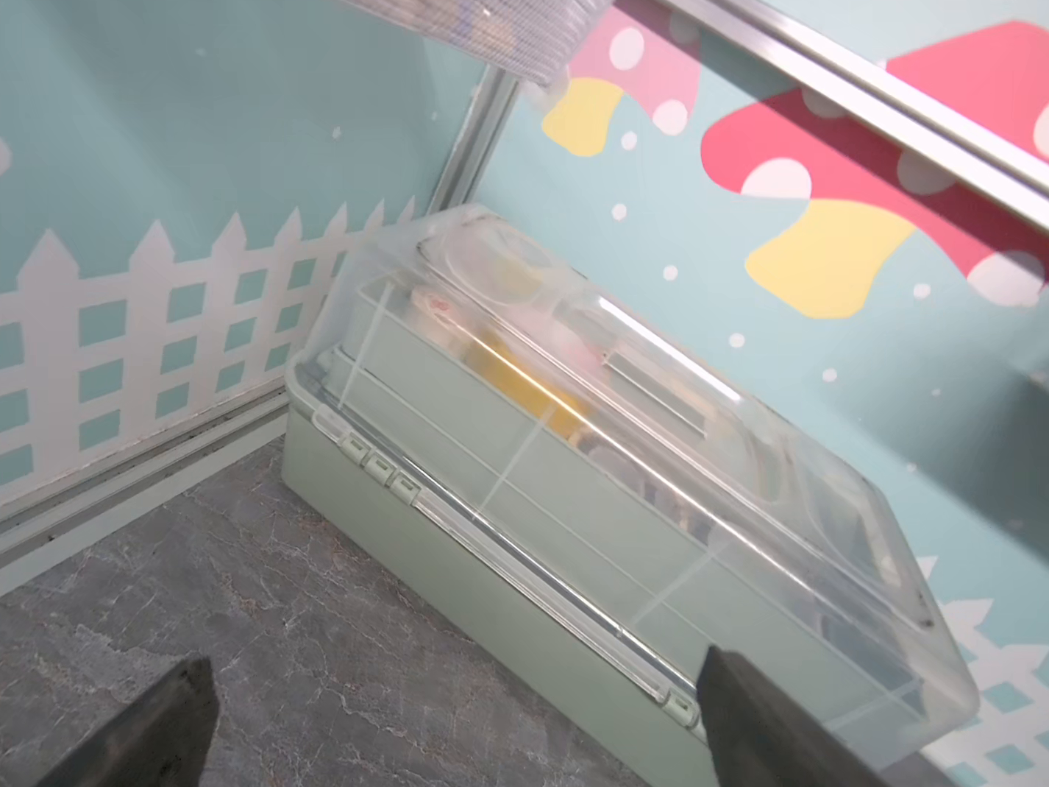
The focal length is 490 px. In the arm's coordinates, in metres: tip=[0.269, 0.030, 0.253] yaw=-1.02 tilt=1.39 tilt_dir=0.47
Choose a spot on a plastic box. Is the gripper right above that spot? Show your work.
Plastic box: pixel (642, 500)
Where the gripper would land: below the picture
Error right in the picture ≈ 0.129 m
Error up in the picture ≈ 0.131 m
Picture right, in the arm's axes = (cos(yaw), sin(yaw)) = (cos(-1.02), sin(-1.02)) = (0.523, -0.852)
Picture up, in the arm's axes = (-sin(yaw), cos(yaw)) = (0.852, 0.523)
Move = error right × picture right + error up × picture up = 0.129 × (0.523, -0.852) + 0.131 × (0.852, 0.523) = (0.179, -0.041) m
Target = tip + move = (0.269, 0.030) + (0.179, -0.041) = (0.448, -0.011) m
Length of the move = √(0.179² + (-0.041)²) = 0.184 m
Lined up (within 0.02 m)? 0.184 ≥ 0.02, so no
